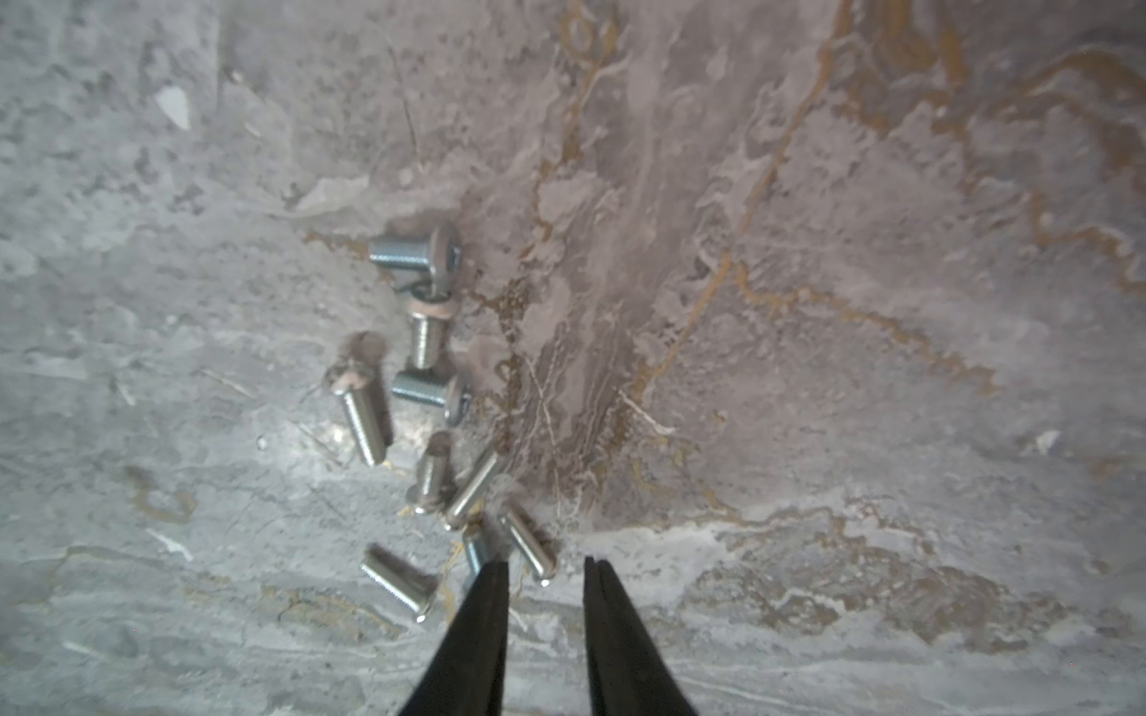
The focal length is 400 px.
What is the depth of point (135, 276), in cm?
8.0
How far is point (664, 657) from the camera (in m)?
0.128
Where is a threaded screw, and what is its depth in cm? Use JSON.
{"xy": [415, 386], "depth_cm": 8.8}
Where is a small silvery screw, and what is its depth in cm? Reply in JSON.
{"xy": [543, 565], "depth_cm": 11.0}
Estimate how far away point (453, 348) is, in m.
0.087
